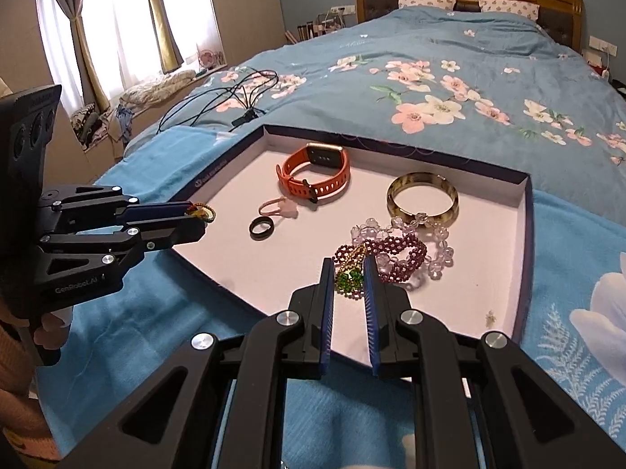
To bring the orange watch over to the tray @ 488,279, does the robot need to move it down or up in the image?
A: down
B: up

A: down

compared to the orange watch, is the tray @ 488,279 closer to or farther from the camera?
A: closer
B: farther

A: closer

Considering only width, is the orange watch too wide to pass between fingers opened to 130 mm?
A: Yes
B: No

B: No

For the tray @ 488,279 to end up horizontally centred in the image, which way sideways does it need to move?
A: left
B: right

A: left

Moving the orange watch toward the tray @ 488,279: is that a move to the left or to the right in this view?
A: left
B: right

B: right

